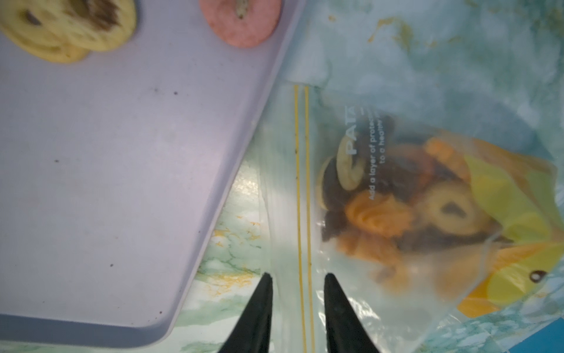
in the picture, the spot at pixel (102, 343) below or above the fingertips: below
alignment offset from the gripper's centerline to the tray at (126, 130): left 85 millimetres, up 62 millimetres
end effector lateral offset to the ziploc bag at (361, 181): right 39 millimetres
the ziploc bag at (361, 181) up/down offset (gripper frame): up 32 millimetres
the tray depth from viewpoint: 99 millimetres
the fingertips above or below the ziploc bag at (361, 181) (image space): below
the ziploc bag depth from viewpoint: 115 millimetres
